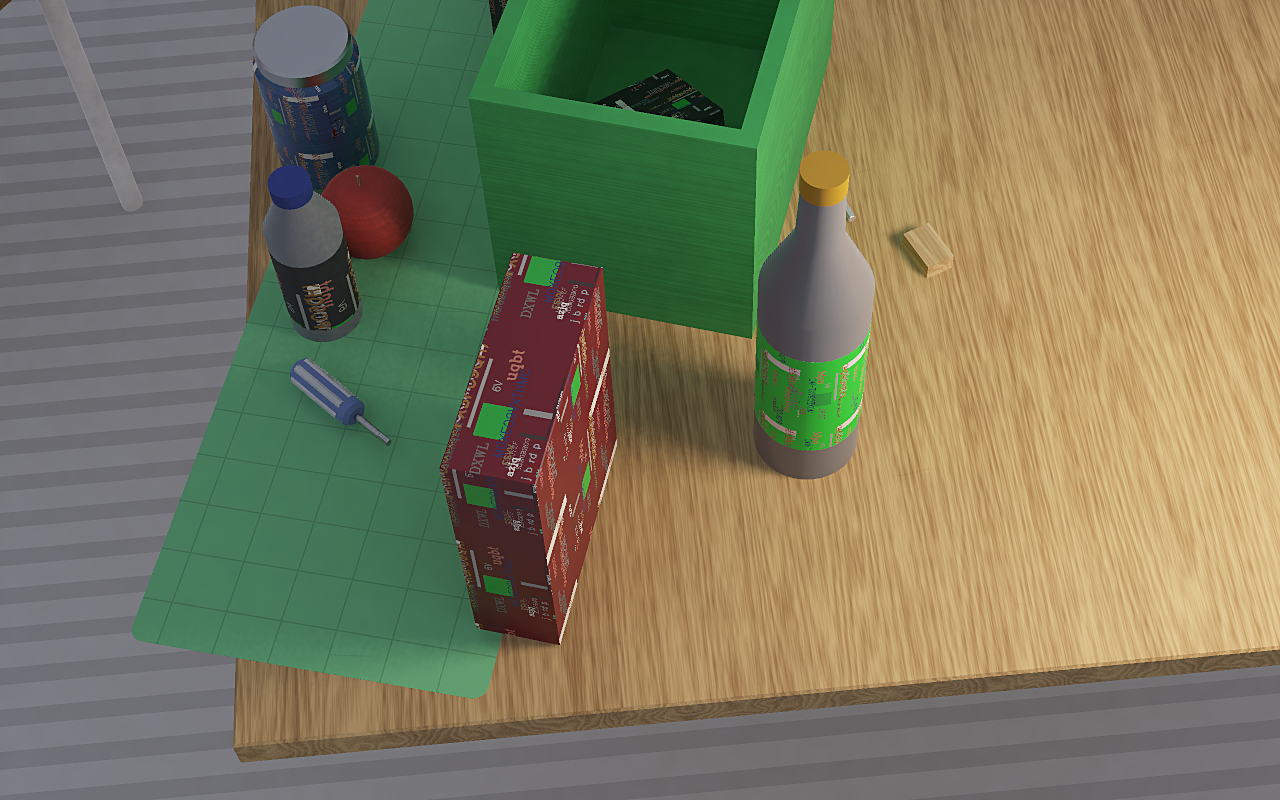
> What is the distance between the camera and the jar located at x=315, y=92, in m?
~1.46 m
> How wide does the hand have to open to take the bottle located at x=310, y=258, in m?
~0.05 m
